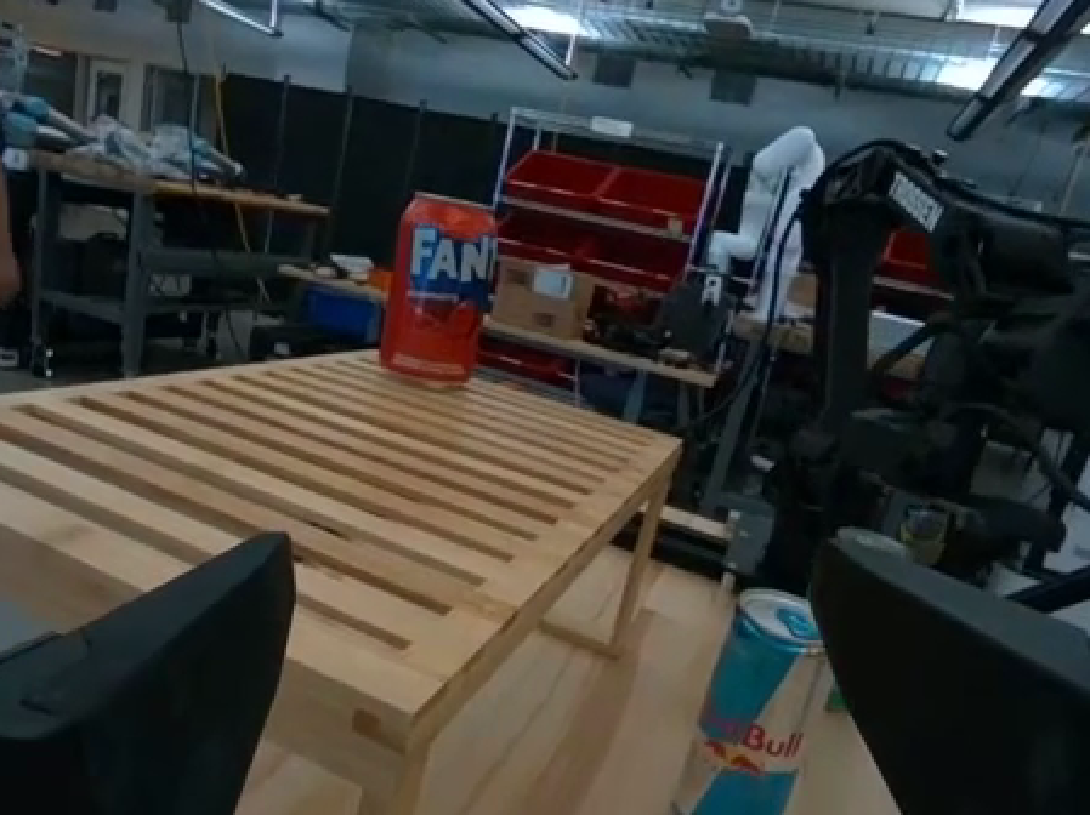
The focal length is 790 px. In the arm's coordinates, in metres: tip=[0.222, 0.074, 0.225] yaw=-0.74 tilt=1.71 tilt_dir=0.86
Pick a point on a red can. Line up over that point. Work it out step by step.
Red can: at (445, 246)
Spot straight below the gripper: below the image
Gap right in the image ≈ -0.059 m
Gap up in the image ≈ 0.410 m
Image right, in the arm's axes = (cos(yaw), sin(yaw)) = (cos(-0.74), sin(-0.74)) = (0.738, -0.674)
Image up, in the arm's axes = (-sin(yaw), cos(yaw)) = (0.674, 0.738)
Move = gap right × image right + gap up × image up = -0.059 × (0.738, -0.674) + 0.410 × (0.674, 0.738) = (0.233, 0.342) m
Goal = tip + move = (0.222, 0.074) + (0.233, 0.342) = (0.455, 0.416) m
Distance to move = √(0.233² + 0.342²) = 0.414 m
Lined up before the move (within 0.02 m)? 0.414 ≥ 0.02, so no
